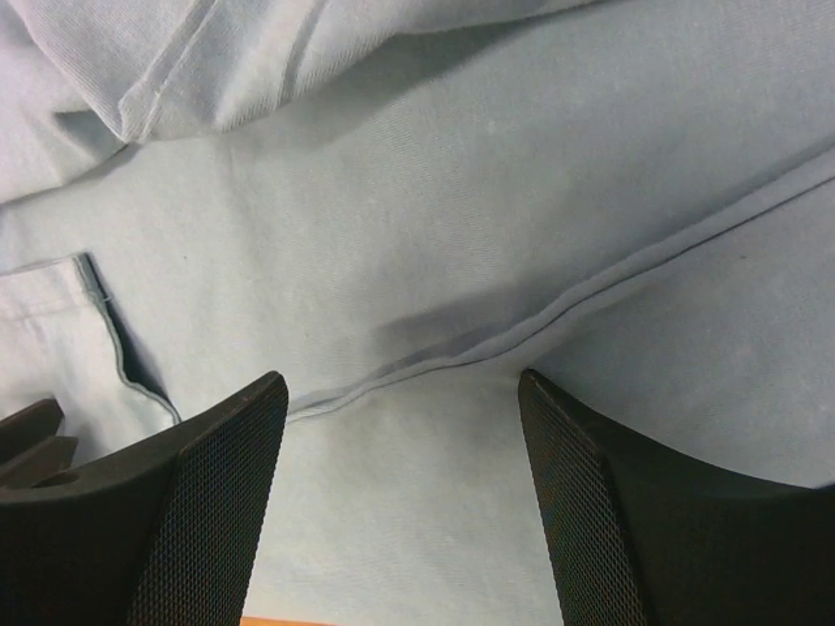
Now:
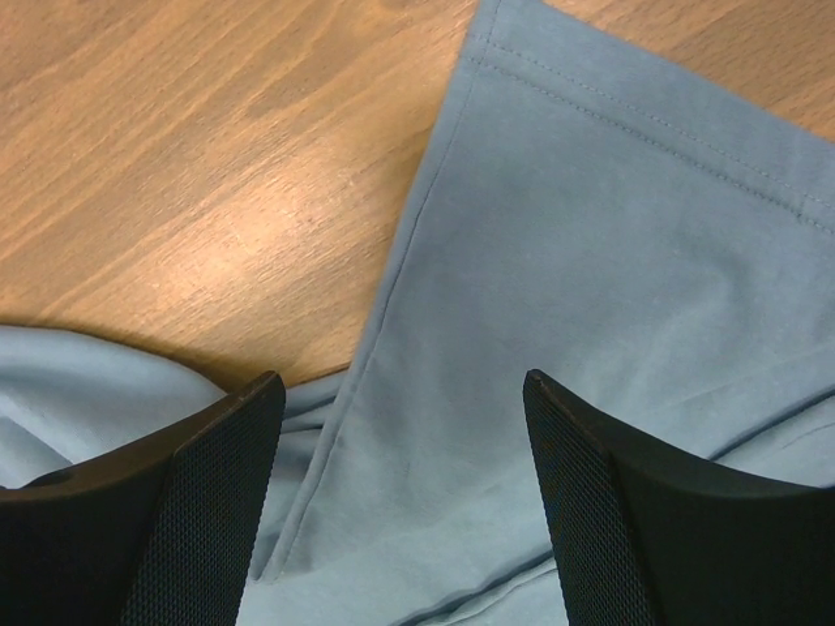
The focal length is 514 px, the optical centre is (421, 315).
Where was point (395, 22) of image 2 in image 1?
out of view
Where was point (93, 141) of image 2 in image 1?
out of view
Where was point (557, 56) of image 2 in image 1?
out of view
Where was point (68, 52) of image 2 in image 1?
out of view
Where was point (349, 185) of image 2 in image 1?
out of view
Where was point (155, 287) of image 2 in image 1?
out of view
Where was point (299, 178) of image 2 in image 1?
out of view
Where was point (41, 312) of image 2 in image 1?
out of view
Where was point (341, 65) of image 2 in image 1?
out of view
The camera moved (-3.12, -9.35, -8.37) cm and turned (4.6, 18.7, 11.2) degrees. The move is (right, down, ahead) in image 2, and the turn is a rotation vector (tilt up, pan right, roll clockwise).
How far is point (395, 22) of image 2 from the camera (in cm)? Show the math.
Match in image 1: out of view, so can't triangulate
Estimated depth ≈ 16.0 cm
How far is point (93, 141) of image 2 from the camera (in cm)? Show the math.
Match in image 1: out of view, so can't triangulate
Estimated depth ≈ 18.1 cm
